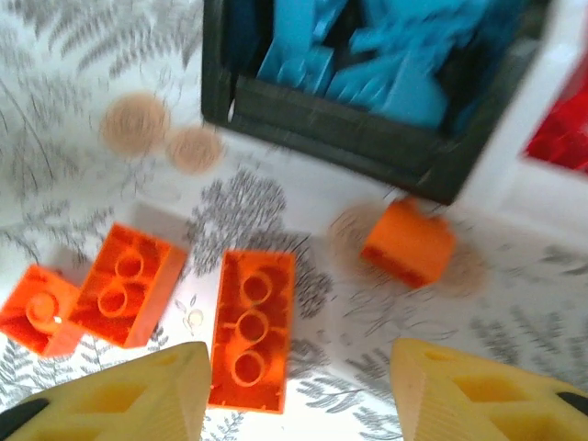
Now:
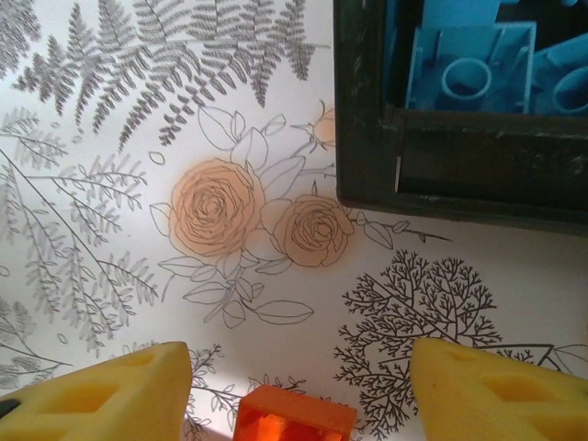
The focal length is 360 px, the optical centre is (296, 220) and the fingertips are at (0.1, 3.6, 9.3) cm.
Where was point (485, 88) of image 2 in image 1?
[298, 83]
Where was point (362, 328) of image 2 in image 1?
[207, 211]
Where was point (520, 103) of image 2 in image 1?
[312, 94]
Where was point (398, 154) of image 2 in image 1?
[231, 98]
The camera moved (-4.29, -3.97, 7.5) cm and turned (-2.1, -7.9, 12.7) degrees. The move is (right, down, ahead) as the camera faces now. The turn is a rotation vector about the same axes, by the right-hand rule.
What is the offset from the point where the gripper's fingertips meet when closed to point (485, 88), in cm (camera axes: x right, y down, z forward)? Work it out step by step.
Match in image 1: (298, 83)
Lens distortion: small
With the camera's turn undone = (298, 83) rotated by (2.1, 7.9, -12.7) degrees = (316, 65)
Disparity in x = 316 - 485 = -169 px
Pixels from centre = 316 - 296 = 20 px
Depth = (focal length × move right - pixels from centre × move ahead) / disparity = (360 × (-4.29) - 20 × 7.5) / (-169) = (-1544.4 - 150) / (-169) = -1694.4 / (-169) = 10.0 cm
Right of the camera = (x - centre x) × depth / focal length = (485 - 296) × 10.0 / 360 = 5.2 cm
Down from the camera = (y - centre y) × depth / focal length = (88 - 220) × 10.0 / 360 = -3.7 cm
Offset = (right, down, depth) - fingertips = (5.2, -3.7, 10.0) - (0.1, 3.6, 9.3) = (5.1, -7.3, 0.7) cm
Between the fingers? no
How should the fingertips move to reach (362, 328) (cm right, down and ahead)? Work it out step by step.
Match in image 1: (207, 211)
Lens distortion: small
With the camera's turn undone = (207, 211) rotated by (2.1, 7.9, -12.7) degrees = (257, 212)
Disparity in y = 212 - 328 = -116 px
Pixels from centre = 212 - 220 = -8 px
Depth = (focal length × move down - pixels from centre × move ahead) / disparity = (360 × (-3.97) - (-8) × 7.5) / (-116) = (-1429.2 - (-60)) / (-116) = -1369.2 / (-116) = 11.8 cm
Right of the camera = (x - centre x) × depth / focal length = (362 - 296) × 11.8 / 360 = 2.2 cm
Down from the camera = (y - centre y) × depth / focal length = (328 - 220) × 11.8 / 360 = 3.5 cm
Offset = (right, down, depth) - fingertips = (2.2, 3.5, 11.8) - (0.1, 3.6, 9.3) = (2.1, -0.1, 2.5) cm
Between the fingers? no
